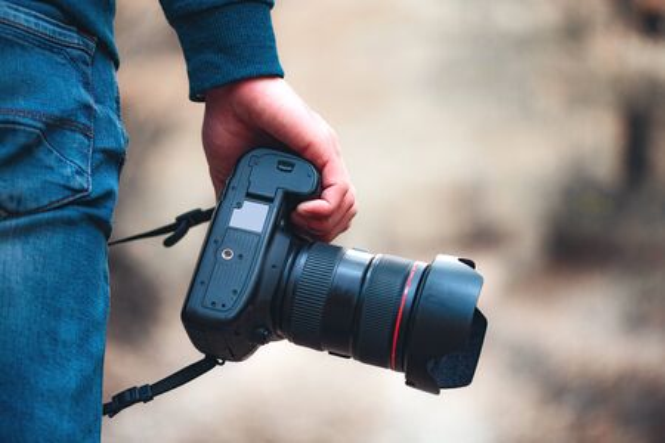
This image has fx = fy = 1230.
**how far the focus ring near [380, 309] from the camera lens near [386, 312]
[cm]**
0.5 centimetres

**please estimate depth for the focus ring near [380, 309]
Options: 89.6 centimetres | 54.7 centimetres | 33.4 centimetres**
89.6 centimetres

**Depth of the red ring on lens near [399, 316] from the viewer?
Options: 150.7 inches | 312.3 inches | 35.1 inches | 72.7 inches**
35.1 inches

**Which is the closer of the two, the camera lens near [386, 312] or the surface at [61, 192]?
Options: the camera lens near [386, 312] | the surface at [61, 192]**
the surface at [61, 192]

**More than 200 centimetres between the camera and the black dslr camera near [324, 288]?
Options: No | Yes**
No

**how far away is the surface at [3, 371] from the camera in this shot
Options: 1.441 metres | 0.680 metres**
0.680 metres

